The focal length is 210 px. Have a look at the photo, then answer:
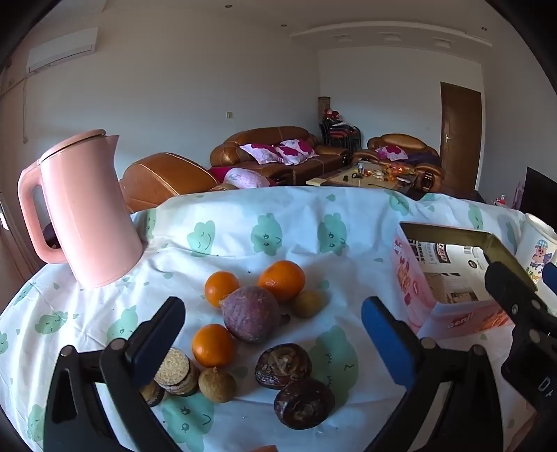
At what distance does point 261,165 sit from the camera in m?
2.175

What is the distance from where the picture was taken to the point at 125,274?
0.860ft

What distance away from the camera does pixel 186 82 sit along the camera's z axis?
6.081 feet

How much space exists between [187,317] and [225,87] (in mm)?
2975

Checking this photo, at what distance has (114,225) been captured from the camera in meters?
0.247

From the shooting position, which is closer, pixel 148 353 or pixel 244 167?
pixel 148 353

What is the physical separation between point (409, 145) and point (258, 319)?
4.055 meters

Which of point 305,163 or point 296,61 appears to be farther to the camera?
point 296,61

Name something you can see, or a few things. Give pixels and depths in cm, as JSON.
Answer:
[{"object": "tablecloth", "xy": [278, 222], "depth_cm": 29.3}]

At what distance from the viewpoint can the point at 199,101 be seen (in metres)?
2.089

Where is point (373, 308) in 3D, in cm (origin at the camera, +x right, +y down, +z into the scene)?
(4.7, 3.3, 8.7)

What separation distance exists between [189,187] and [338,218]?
951 mm

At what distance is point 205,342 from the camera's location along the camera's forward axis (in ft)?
0.462

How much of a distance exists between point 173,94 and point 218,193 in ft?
7.744

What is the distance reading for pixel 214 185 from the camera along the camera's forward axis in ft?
3.674

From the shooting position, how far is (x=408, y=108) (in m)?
2.872

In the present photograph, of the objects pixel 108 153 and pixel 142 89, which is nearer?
pixel 108 153

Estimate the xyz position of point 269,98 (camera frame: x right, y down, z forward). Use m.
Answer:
(-0.045, -2.218, 2.876)
